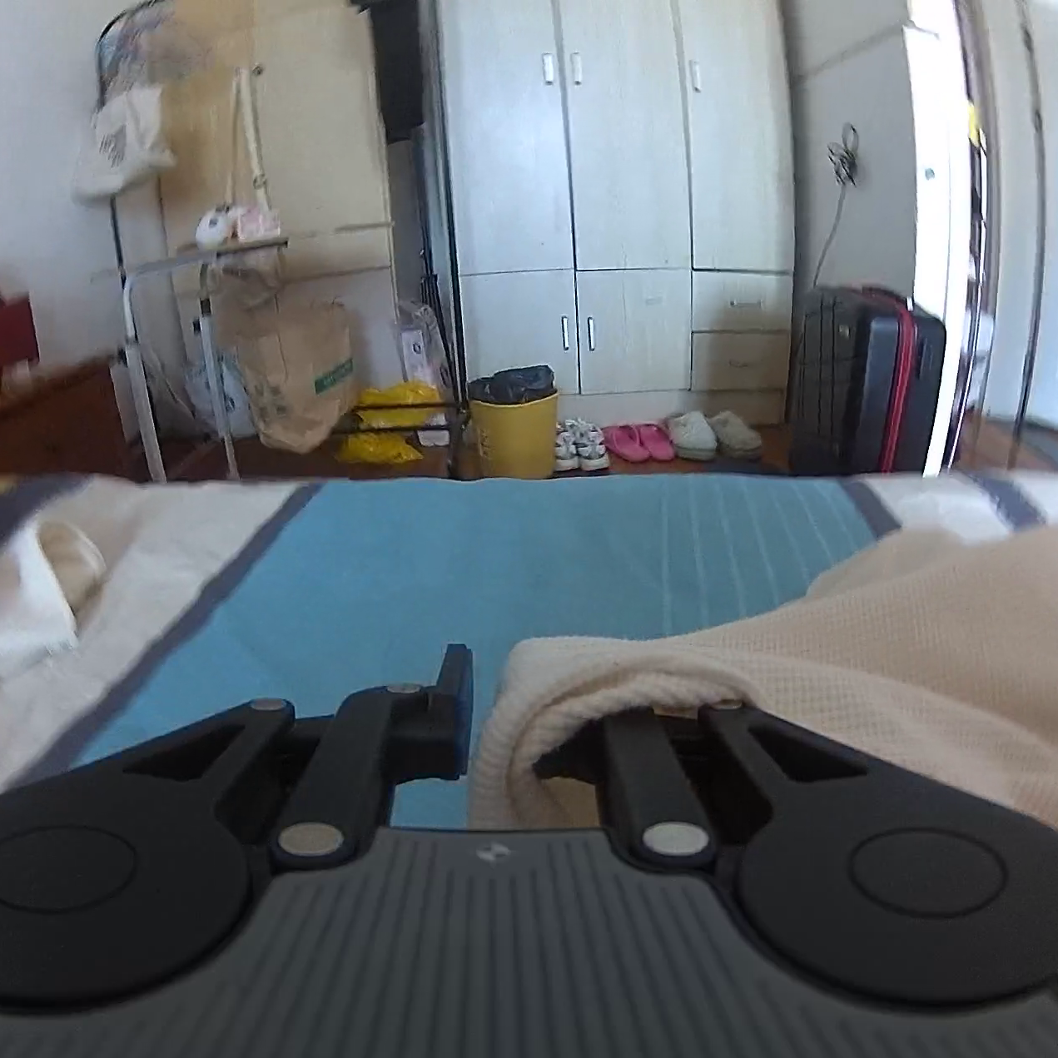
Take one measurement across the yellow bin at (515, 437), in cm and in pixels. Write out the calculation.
Real size ≈ 19.1 cm
Opposite edges: (477, 442), (554, 436)
Apparent size = sqrt((554 - 477)^2 + (442 - 436)^2) = 77 px
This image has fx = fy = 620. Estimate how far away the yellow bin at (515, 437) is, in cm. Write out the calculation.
Depth = focal length * real size / apparent size = 620 * 19.1 / 77 = 153.8 cm
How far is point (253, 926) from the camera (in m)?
0.048
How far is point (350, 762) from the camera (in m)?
0.074
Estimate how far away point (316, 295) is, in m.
1.764
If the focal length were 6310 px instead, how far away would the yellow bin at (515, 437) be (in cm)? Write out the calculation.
Depth = focal length * real size / apparent size = 6310 * 19.1 / 77 = 1565.2 cm
